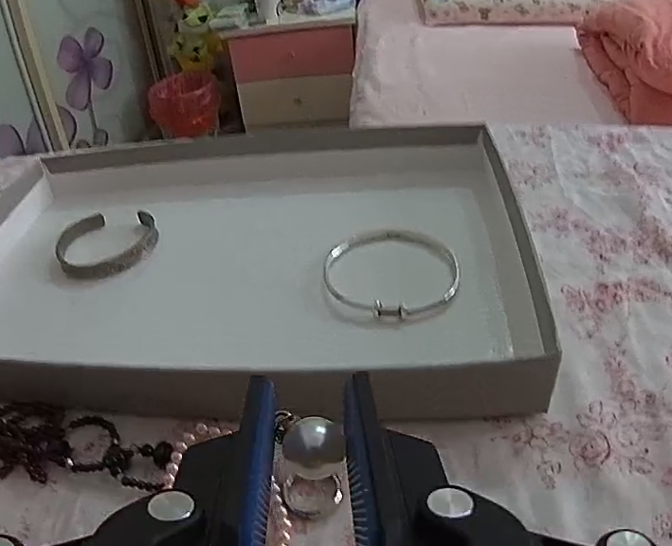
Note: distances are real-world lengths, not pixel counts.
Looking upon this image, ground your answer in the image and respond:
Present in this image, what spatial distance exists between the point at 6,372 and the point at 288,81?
190.1cm

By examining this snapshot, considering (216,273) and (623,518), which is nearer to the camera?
(623,518)

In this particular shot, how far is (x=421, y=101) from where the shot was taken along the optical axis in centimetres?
124.7

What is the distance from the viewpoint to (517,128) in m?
0.43

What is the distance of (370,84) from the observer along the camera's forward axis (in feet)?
4.47

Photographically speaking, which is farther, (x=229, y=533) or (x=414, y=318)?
(x=414, y=318)

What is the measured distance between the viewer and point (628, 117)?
110.2cm

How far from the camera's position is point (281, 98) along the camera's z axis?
2.03 metres

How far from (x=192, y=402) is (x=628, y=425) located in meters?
0.18

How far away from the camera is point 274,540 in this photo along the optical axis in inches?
7.66

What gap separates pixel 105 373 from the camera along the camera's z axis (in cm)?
22.5

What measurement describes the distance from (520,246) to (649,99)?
39.08 inches

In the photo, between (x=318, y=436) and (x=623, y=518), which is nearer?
(x=318, y=436)

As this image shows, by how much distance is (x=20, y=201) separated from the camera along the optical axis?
378 millimetres

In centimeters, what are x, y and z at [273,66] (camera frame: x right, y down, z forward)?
(-21.7, -72.3, 196.2)

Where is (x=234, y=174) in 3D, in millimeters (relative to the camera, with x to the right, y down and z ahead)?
(-70, -68, 397)

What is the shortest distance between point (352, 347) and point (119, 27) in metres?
2.13
